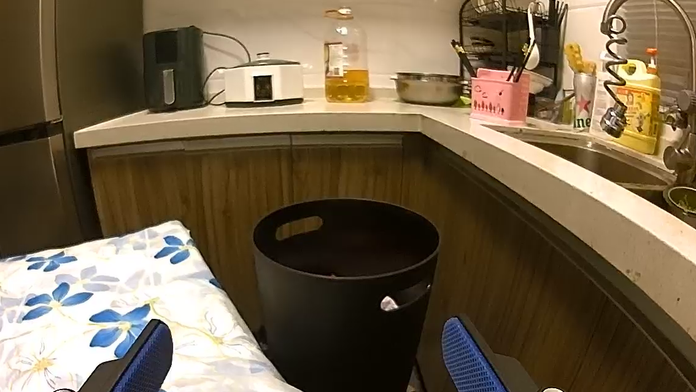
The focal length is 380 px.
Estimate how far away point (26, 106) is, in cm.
76.5
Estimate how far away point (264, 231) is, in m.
0.48
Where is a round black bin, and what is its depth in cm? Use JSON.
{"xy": [344, 287], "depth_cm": 34.1}
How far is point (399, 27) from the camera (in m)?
1.32
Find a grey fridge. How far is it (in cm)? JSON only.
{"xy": [30, 5], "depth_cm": 65.6}
